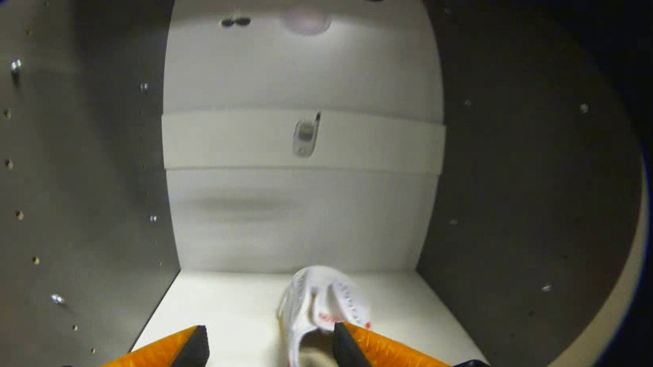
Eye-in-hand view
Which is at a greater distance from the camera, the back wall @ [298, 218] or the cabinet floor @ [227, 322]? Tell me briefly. The back wall is the more distant one.
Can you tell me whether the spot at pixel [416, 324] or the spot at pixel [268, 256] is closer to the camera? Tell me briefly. Looks like the spot at pixel [416, 324].
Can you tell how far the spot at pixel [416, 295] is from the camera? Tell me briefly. Roughly 292 mm from the viewpoint.
